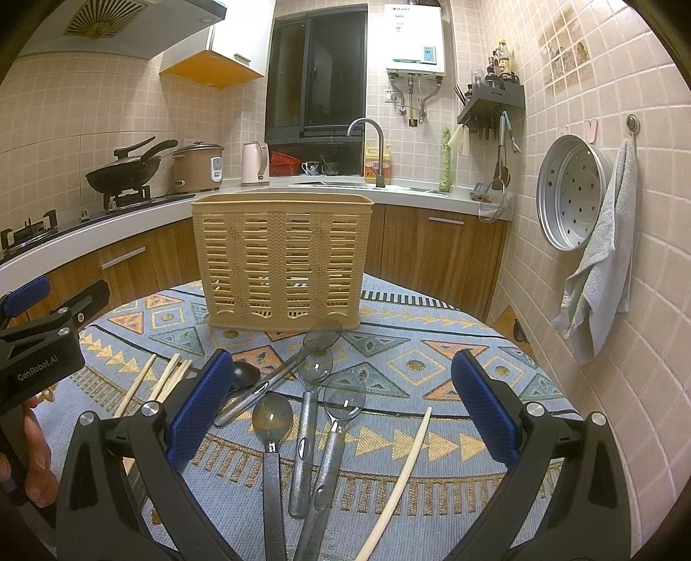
What distance is pixel (385, 74) from the camera at? (in millimetres) Reply in plain English.
Answer:
1244 millimetres.
Which object has the greater depth, pixel (352, 410) or pixel (195, 470)? Reply in plain English.
Answer:
Pixel (352, 410) is farther.
Any idea how far pixel (195, 470) is from pixel (540, 344)? (in millimetres) Reply in plain English.
Answer:
Somewhere around 778 millimetres.
Distance of pixel (430, 431) from camera < 400 millimetres? Reply YES or NO.
Answer:
YES.
Measure how much further back pixel (402, 123) is relative to pixel (213, 162). (in millimetres) Reply in plain English.
Answer:
The gap is 283 millimetres.
I'd like the distance from the camera to pixel (540, 344). (in millimetres) Reply in plain English.
Answer:
Pixel (540, 344) sits about 569 millimetres away.
Any idea how far pixel (430, 431) is from pixel (213, 162)? (in millimetres) Reply in plain English.
Answer:
approx 1322 millimetres
